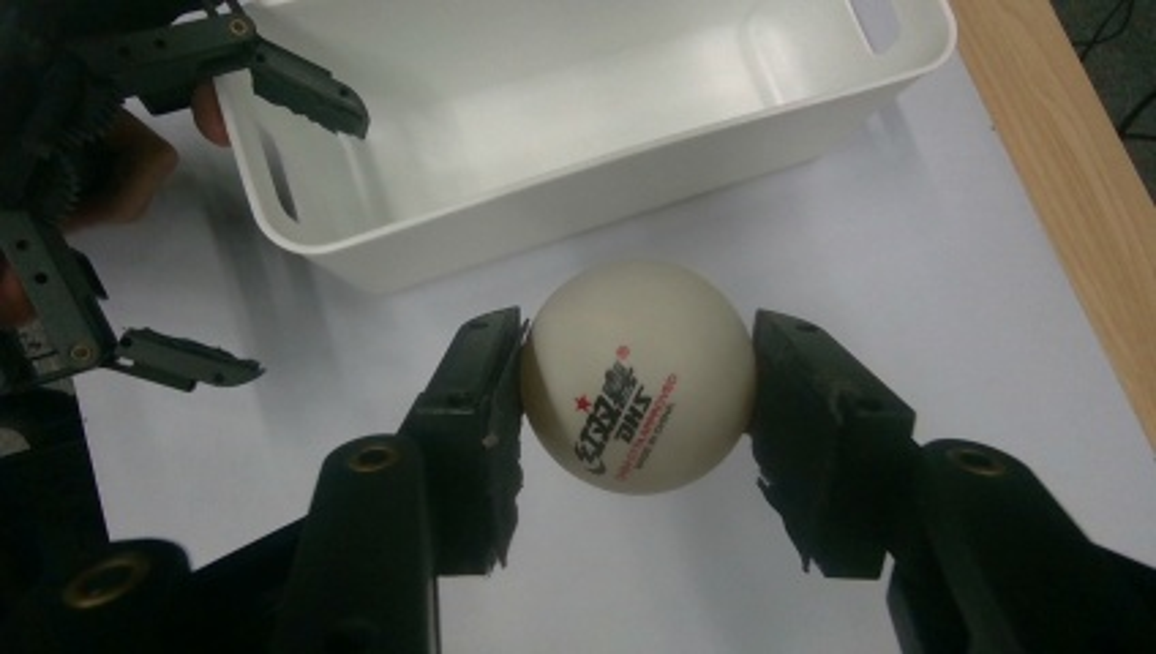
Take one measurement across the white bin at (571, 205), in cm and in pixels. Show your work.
True size ≈ 26.7 cm
Edge pixels: (235, 145), (832, 145)
Apparent size = 832 - 235 = 597 px
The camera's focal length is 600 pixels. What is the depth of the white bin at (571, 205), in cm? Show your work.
Distance from the camera = focal length * true size / apparent size = 600 * 26.7 / 597 = 26.8 cm
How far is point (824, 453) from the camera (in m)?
0.074
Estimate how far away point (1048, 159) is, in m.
0.354
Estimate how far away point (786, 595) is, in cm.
28.6
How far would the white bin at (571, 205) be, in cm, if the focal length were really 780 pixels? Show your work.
Distance from the camera = focal length * true size / apparent size = 780 * 26.7 / 597 = 34.9 cm
